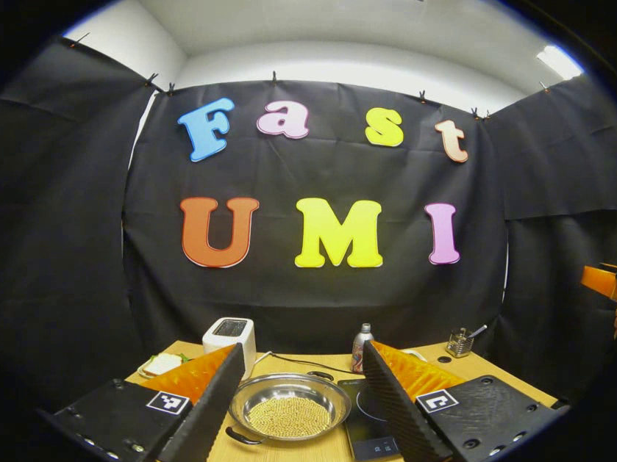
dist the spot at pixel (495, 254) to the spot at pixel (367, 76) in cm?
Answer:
130.5 centimeters.
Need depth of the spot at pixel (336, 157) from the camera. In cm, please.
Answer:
95.8 centimeters.
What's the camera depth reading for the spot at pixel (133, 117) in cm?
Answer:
74.5 centimeters.
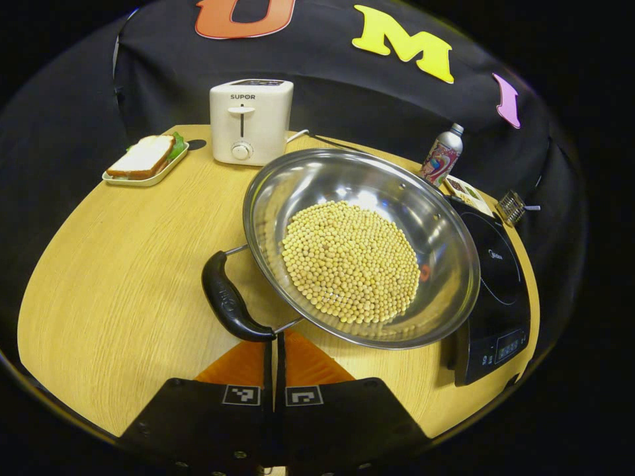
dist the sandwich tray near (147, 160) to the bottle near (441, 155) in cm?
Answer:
54.6 centimeters.
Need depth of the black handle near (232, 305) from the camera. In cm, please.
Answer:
11.7 centimeters.
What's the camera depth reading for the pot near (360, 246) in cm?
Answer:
25.1 centimeters.
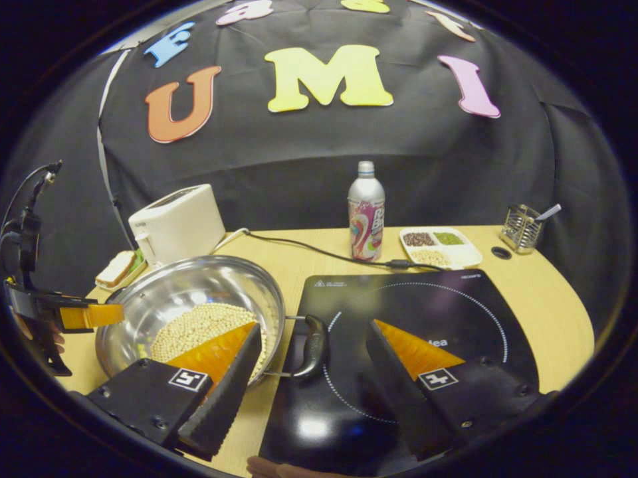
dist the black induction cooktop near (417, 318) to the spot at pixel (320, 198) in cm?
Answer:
48.8 centimeters.
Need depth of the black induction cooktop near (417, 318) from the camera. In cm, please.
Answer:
20.1 centimeters.
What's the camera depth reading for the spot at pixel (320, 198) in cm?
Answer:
61.7 centimeters.
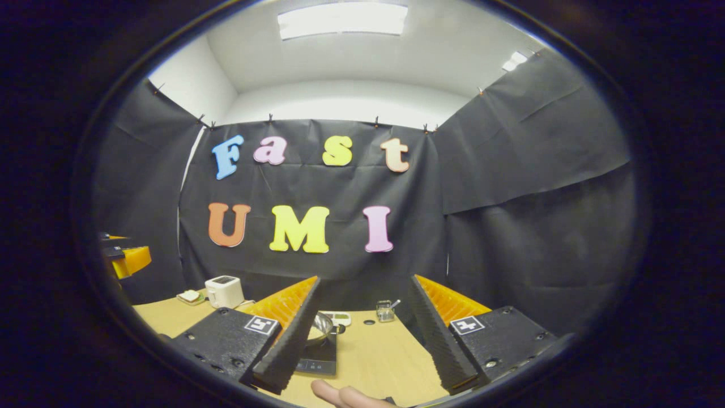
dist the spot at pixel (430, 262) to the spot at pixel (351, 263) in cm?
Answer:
48.6 centimeters.
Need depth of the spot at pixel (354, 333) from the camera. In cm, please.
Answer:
57.6 centimeters.
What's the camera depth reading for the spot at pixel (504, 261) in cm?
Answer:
60.1 centimeters.
